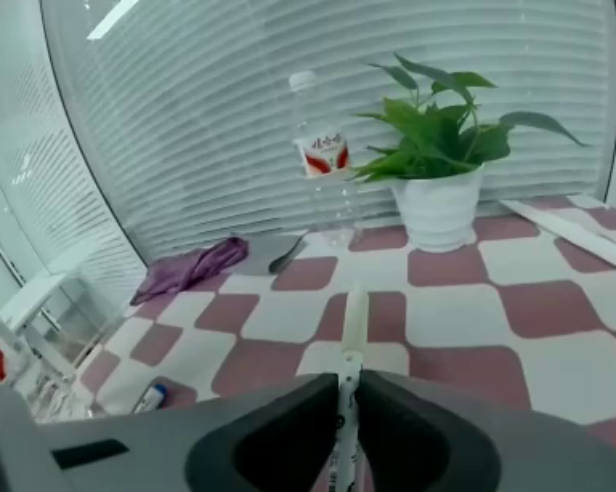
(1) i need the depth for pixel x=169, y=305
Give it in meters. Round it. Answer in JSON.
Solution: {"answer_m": 0.37}
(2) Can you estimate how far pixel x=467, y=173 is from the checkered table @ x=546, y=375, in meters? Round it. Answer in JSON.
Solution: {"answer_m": 0.18}
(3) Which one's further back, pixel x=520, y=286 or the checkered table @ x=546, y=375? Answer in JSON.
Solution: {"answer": "pixel x=520, y=286"}
